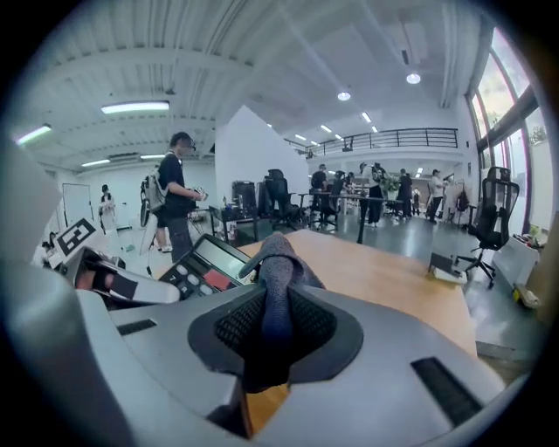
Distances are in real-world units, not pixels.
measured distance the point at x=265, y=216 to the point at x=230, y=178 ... 1.41 metres
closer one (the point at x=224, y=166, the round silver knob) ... not in the image
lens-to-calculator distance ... 0.16 metres
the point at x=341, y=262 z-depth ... 0.55 metres
